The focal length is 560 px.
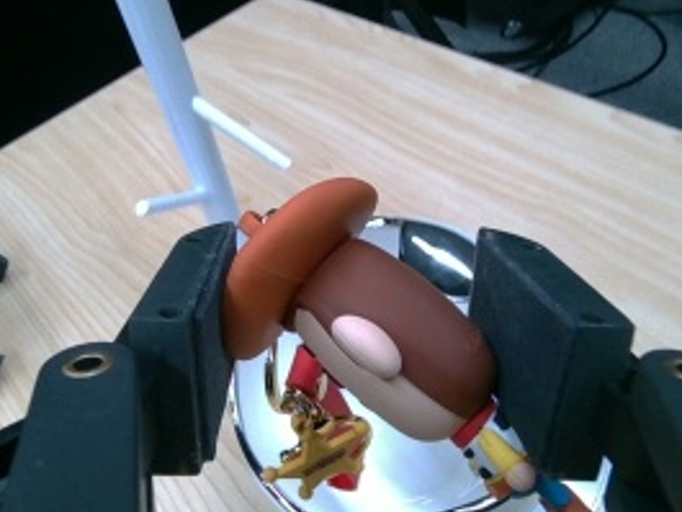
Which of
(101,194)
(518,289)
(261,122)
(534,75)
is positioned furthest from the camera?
(534,75)

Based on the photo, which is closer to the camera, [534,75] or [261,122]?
[261,122]

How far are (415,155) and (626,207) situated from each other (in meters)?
0.143

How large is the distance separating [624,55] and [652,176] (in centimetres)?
128.2

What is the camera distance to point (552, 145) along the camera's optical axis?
1.319ft

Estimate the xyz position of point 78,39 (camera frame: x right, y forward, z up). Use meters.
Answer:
(-0.416, 0.857, 0.343)

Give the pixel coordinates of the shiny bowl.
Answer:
(433, 510)

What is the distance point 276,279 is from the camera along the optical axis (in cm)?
9.2

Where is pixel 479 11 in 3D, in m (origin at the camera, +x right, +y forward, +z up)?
(0.367, 1.502, 0.651)

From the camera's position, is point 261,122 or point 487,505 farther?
point 261,122

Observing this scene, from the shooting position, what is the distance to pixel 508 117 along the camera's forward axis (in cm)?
42.7

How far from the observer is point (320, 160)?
1.399 ft

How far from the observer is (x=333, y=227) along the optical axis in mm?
95

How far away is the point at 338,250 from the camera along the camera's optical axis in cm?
9.8

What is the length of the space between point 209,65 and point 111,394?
527 mm

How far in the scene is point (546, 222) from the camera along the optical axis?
1.176 feet

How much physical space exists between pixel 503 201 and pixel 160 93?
0.754 feet

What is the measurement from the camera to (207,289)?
86 millimetres
